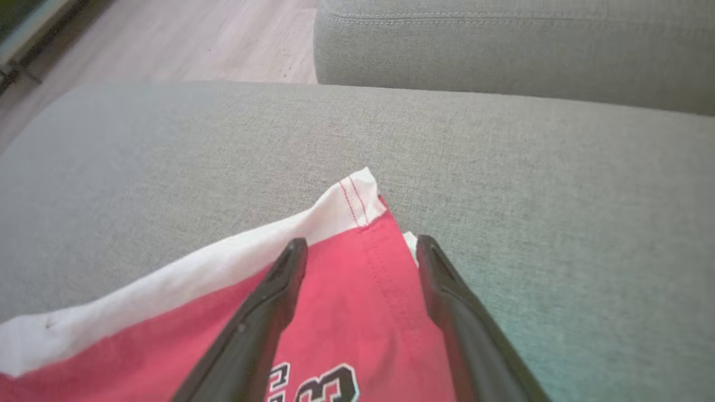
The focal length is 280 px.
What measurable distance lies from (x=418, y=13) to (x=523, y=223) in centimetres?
29.4

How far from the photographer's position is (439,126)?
0.594 ft

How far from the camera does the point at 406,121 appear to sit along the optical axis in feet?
0.621

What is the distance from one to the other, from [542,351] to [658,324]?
4.8 centimetres

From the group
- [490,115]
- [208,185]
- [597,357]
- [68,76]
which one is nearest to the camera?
[597,357]

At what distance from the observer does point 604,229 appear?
127 mm

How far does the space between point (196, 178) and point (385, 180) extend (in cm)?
14.9

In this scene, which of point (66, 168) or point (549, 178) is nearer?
point (549, 178)

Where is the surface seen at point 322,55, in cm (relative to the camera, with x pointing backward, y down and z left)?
(-39.1, -24.1, 5.0)

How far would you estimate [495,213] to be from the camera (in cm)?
14.2

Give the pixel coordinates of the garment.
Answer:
[357,290]

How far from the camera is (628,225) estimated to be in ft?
0.410

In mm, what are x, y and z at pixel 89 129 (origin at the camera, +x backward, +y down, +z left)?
(-307, -109, 312)

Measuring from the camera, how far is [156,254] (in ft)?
0.616

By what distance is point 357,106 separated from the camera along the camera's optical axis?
0.684 feet

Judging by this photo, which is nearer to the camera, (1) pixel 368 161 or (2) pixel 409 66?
(1) pixel 368 161

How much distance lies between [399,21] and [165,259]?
0.344m

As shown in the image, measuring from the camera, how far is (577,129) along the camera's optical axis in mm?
157
